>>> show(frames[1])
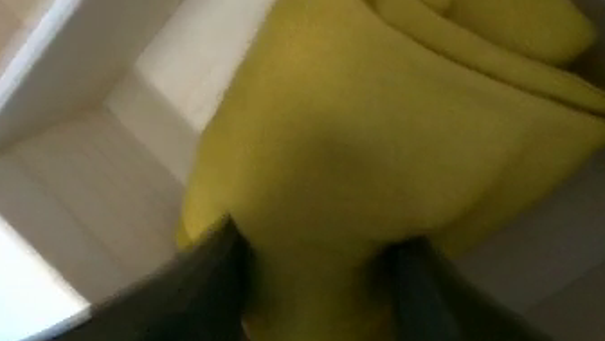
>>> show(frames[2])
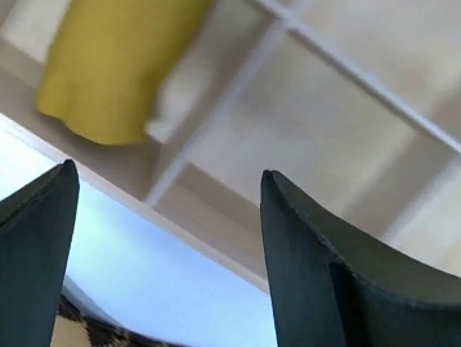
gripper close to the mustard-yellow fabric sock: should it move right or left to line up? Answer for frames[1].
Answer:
right
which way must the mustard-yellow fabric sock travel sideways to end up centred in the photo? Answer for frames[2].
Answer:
right
